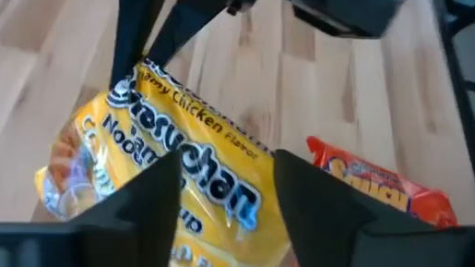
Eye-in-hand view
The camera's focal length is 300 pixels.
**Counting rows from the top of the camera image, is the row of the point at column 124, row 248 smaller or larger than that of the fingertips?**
larger

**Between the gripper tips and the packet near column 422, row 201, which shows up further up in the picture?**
the gripper tips

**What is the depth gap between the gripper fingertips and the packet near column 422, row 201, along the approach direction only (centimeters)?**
10.7 centimeters

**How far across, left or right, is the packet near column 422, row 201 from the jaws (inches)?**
right by 6.6 inches

